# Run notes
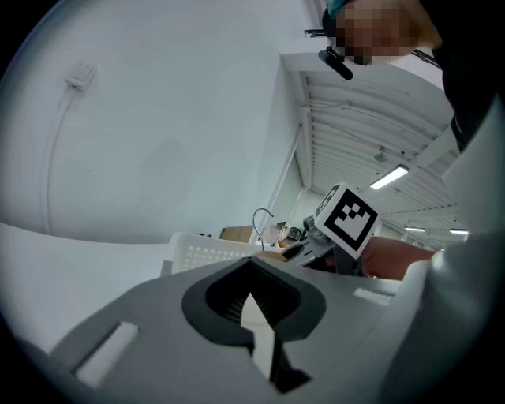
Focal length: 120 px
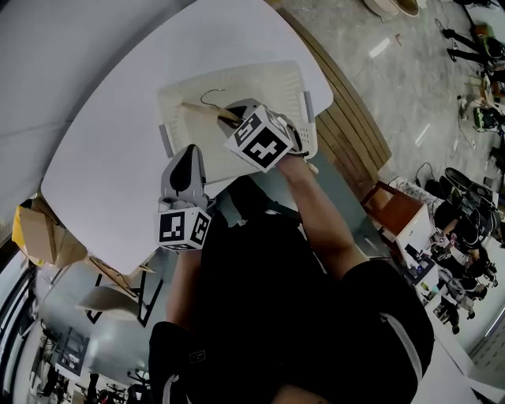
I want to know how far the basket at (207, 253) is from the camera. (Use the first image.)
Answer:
The basket at (207, 253) sits about 25cm away.
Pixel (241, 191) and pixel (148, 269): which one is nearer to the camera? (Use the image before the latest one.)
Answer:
Pixel (148, 269).
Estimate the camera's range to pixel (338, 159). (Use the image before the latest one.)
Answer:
Roughly 232cm from the viewpoint.
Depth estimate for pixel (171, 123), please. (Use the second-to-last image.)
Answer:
Its depth is about 40cm.
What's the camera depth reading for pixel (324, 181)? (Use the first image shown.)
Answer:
Looks like 402cm.
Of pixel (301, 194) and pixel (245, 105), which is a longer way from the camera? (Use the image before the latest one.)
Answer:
The farther one is pixel (301, 194).
